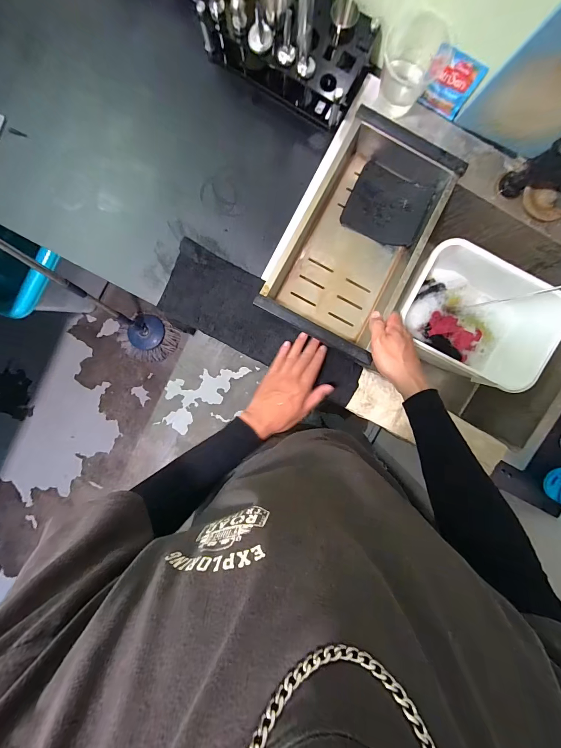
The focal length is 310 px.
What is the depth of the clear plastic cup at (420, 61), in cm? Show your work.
Opposite edges: (405, 12), (405, 113)
Actual span ≈ 14.9 cm
Span in pixels = 113 − 12 = 101 px
Depth = focal length × actual span ÷ span in pixels = 310 × 14.9 ÷ 101 = 45.7 cm
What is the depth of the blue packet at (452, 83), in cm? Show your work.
Opposite edges: (471, 57), (435, 112)
Actual span ≈ 9.9 cm
Span in pixels = √((471 − 435)² + (112 − 57)²) = 66 px
Depth = focal length × actual span ÷ span in pixels = 310 × 9.9 ÷ 66 = 46.5 cm
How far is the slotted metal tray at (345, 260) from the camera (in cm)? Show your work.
Opposite edges: (407, 129), (307, 332)
Actual span ≈ 37.5 cm
Span in pixels = √((407 − 307)² + (332 − 129)²) = 226 px
Depth = focal length × actual span ÷ span in pixels = 310 × 37.5 ÷ 226 = 51.4 cm
